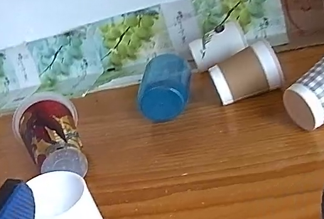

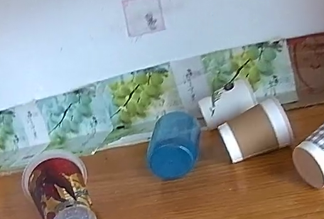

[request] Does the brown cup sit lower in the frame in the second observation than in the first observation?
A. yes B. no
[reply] A
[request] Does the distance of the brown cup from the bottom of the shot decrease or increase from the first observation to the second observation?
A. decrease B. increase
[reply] A
